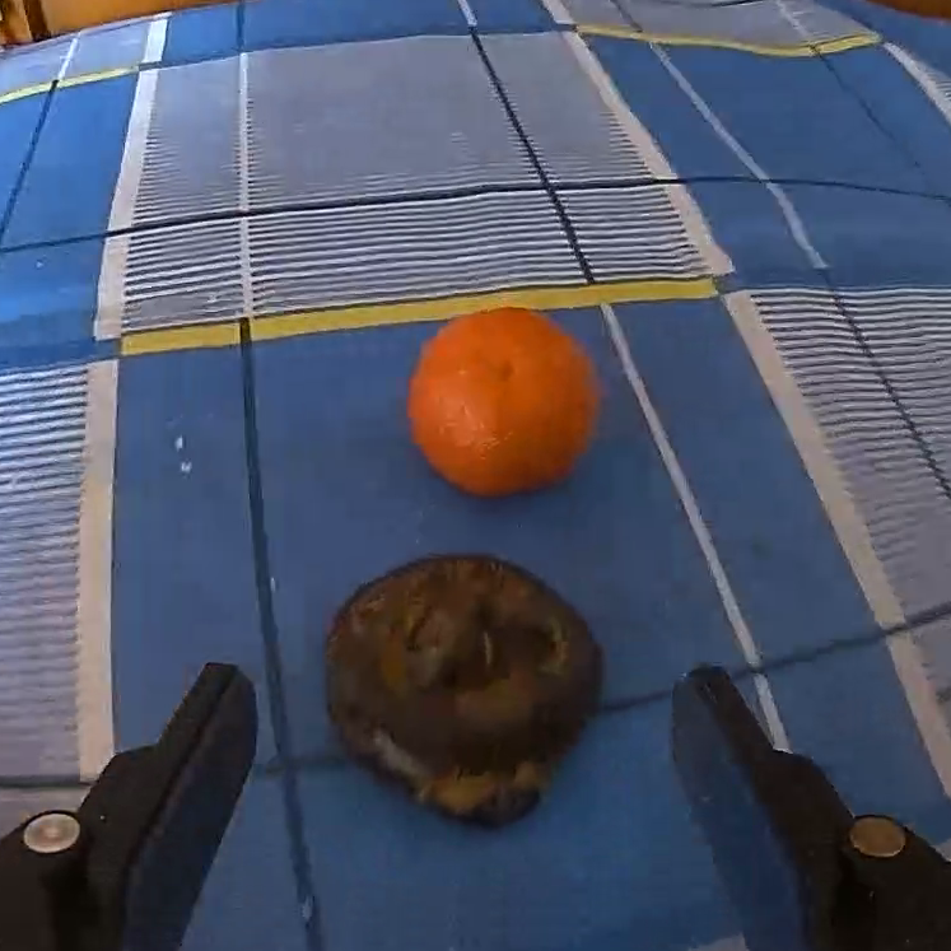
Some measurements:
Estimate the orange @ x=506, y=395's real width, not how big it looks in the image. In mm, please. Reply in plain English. About 38 millimeters across.
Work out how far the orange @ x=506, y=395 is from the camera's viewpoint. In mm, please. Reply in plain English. Its depth is about 149 millimeters.
